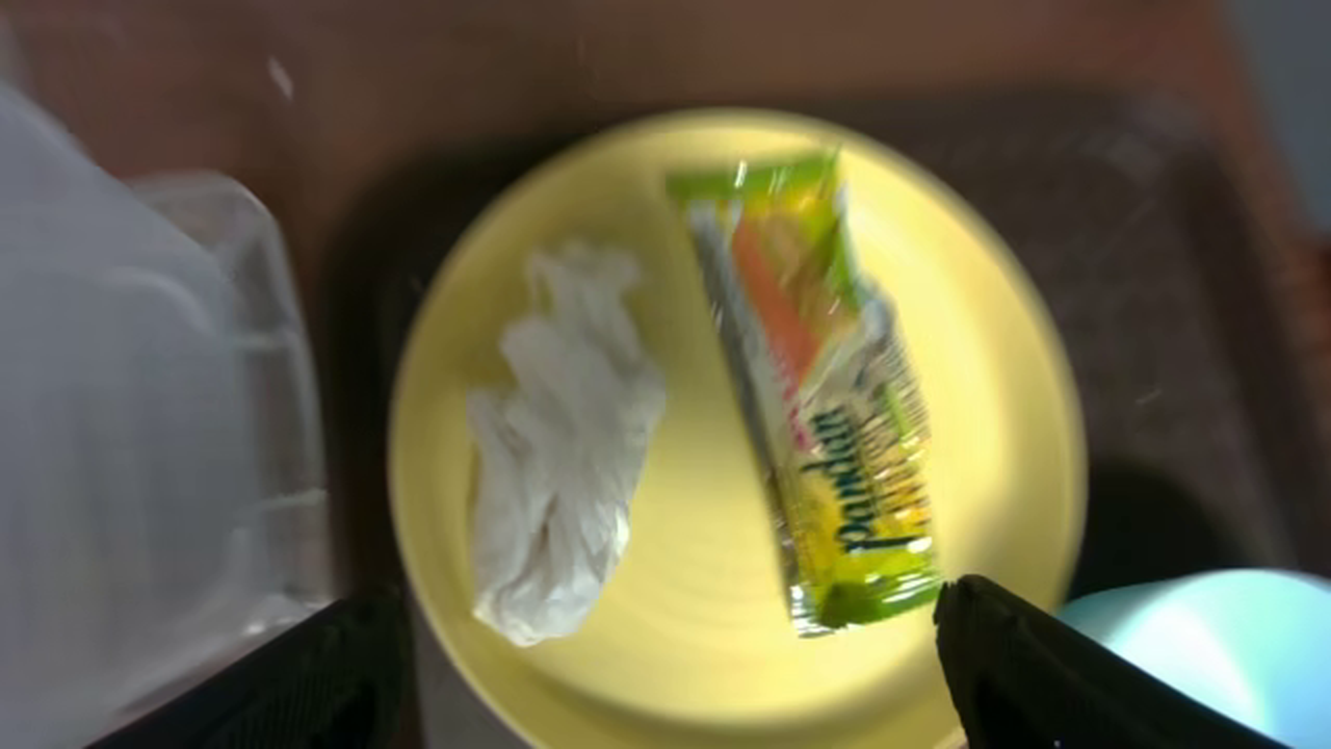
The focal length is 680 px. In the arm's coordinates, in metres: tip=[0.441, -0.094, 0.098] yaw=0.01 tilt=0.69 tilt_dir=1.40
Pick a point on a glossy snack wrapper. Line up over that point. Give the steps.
Glossy snack wrapper: pixel (824, 383)
Where the gripper would land: (619, 574)
Error right in the picture ≈ 0.056 m
Error up in the picture ≈ 0.051 m
Picture right, in the arm's axes = (cos(yaw), sin(yaw)) = (cos(0.01), sin(0.01)) = (1.000, 0.010)
Picture up, in the arm's axes = (-sin(yaw), cos(yaw)) = (-0.010, 1.000)
Move = error right × picture right + error up × picture up = 0.056 × (1.000, 0.010) + 0.051 × (-0.010, 1.000) = (0.055, 0.052) m
New position = tip + move = (0.441, -0.094) + (0.055, 0.052) = (0.496, -0.042) m
Distance to move = √(0.055² + 0.052²) = 0.076 m
Lined up before moving (within 0.02 m)? 0.076 ≥ 0.02, so no
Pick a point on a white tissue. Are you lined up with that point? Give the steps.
White tissue: pixel (562, 433)
Where the gripper would land: (619, 574)
Error right in the picture ≈ -0.017 m
Error up in the picture ≈ 0.035 m
Picture right, in the arm's axes = (cos(yaw), sin(yaw)) = (cos(0.01), sin(0.01)) = (1.000, 0.010)
Picture up, in the arm's axes = (-sin(yaw), cos(yaw)) = (-0.010, 1.000)
Move = error right × picture right + error up × picture up = -0.017 × (1.000, 0.010) + 0.035 × (-0.010, 1.000) = (-0.017, 0.035) m
New position = tip + move = (0.441, -0.094) + (-0.017, 0.035) = (0.424, -0.059) m
Distance to move = √((-0.017)² + 0.035²) = 0.039 m
Lined up (within 0.02 m)? 0.039 ≥ 0.02, so no
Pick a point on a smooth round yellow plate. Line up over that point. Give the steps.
Smooth round yellow plate: pixel (687, 668)
Where the gripper would land: (619, 574)
Error right in the picture ≈ 0.021 m
Error up in the picture ≈ -0.026 m
Picture right, in the arm's axes = (cos(yaw), sin(yaw)) = (cos(0.01), sin(0.01)) = (1.000, 0.010)
Picture up, in the arm's axes = (-sin(yaw), cos(yaw)) = (-0.010, 1.000)
Move = error right × picture right + error up × picture up = 0.021 × (1.000, 0.010) + (-0.026) × (-0.010, 1.000) = (0.021, -0.026) m
New position = tip + move = (0.441, -0.094) + (0.021, -0.026) = (0.462, -0.120) m
Distance to move = √(0.021² + (-0.026)²) = 0.033 m
Lined up before moving (within 0.02 m)? 0.033 ≥ 0.02, so no
